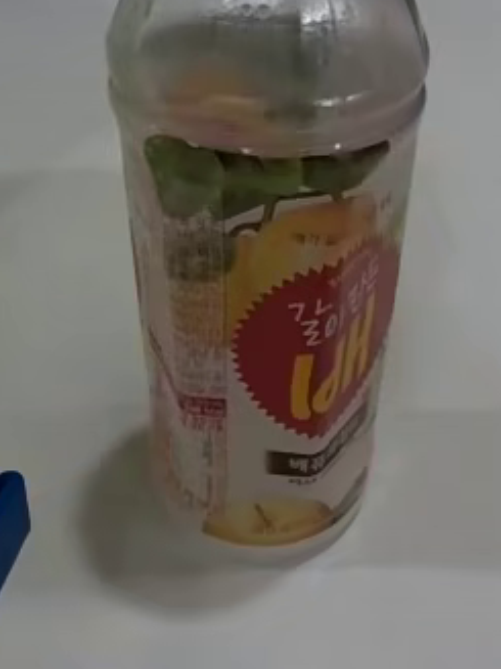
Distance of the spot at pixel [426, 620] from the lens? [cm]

Maybe 23.1 cm.

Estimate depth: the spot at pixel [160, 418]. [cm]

The depth is 22.8 cm.

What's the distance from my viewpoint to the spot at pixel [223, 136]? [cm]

Roughly 14.9 cm from the viewpoint.

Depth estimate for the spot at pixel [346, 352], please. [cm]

It's 19.3 cm away.

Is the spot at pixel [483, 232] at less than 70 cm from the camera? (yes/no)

yes

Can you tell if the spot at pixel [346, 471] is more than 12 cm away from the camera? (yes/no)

yes

